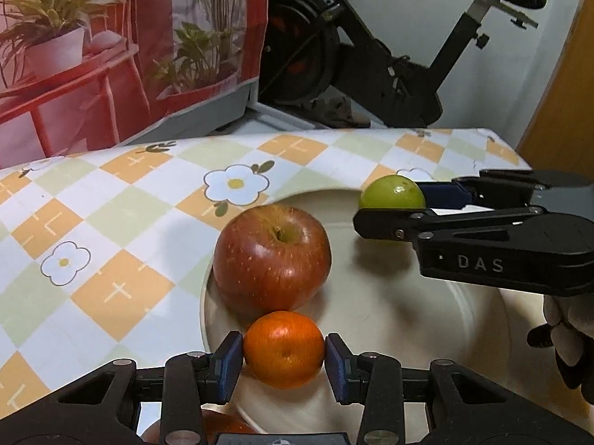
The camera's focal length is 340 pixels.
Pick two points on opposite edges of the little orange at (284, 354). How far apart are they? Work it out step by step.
Real size ≈ 3.6 cm
Edge pixels: (284, 311), (284, 389)
Size in pixels = 389 - 311 = 78 px
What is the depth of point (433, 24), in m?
0.914
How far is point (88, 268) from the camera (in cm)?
21.5
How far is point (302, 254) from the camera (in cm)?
16.9
